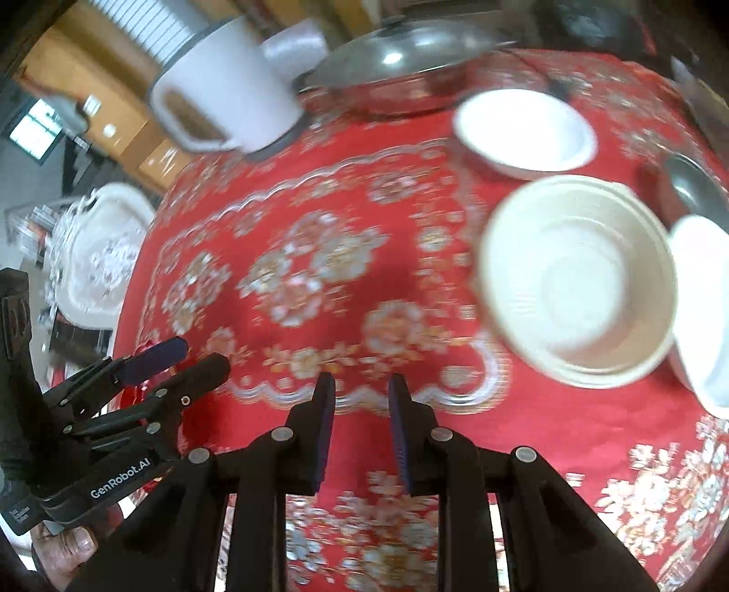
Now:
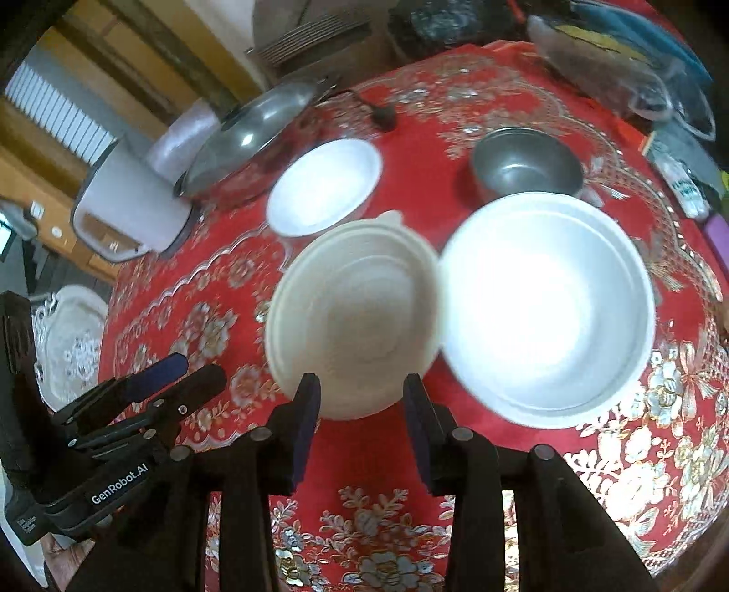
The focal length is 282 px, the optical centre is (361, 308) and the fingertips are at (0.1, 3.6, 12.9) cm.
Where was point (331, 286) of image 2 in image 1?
[539, 234]
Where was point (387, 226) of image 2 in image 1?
[624, 197]
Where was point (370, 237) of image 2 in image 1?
[601, 200]
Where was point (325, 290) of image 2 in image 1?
[534, 237]
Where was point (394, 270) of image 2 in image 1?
[608, 242]
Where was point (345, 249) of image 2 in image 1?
[569, 202]
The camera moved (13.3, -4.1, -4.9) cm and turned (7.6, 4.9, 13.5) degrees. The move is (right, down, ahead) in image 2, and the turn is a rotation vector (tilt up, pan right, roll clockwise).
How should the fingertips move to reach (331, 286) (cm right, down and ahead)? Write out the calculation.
Same point in image 1: (539, 234)
Lens distortion: too large to triangulate
Estimated depth ~ 24.8 cm
Right of the camera = (x - centre x) * depth / focal length = (331 - 361) * 24.8 / 282 = -2.6 cm
Down from the camera = (y - centre y) * depth / focal length = (286 - 308) * 24.8 / 282 = -1.9 cm
From the fingertips = (right, down, depth) - fingertips = (-2.6, -1.9, 24.8) - (0.1, 3.6, 12.9) = (-2.7, -5.5, 11.9) cm
Would closing now pinch that exact spot? no
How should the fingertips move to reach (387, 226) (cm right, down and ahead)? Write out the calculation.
Same point in image 1: (624, 197)
Lens distortion: too large to triangulate
Estimated depth ~ 19.6 cm
Right of the camera ~ 1.9 cm
Down from the camera ~ -5.9 cm
From the fingertips = (right, down, depth) - fingertips = (1.9, -5.9, 19.6) - (0.1, 3.6, 12.9) = (1.8, -9.5, 6.7) cm
Would closing now pinch that exact spot? no
